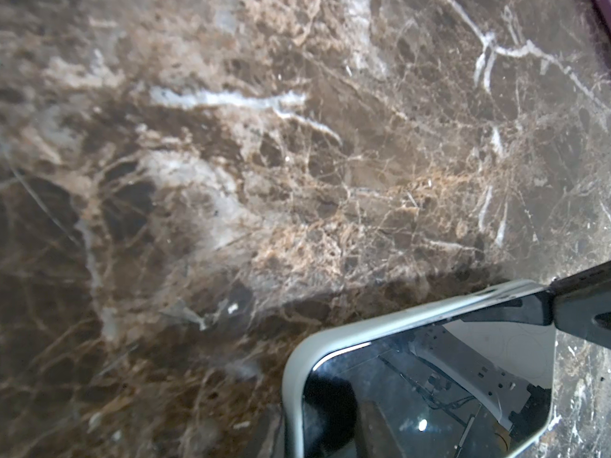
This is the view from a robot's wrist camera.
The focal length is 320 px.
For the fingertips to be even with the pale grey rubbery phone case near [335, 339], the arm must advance 12 millimeters.
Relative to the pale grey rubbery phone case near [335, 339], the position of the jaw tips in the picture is lower.
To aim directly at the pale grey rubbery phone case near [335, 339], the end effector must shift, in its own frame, up.
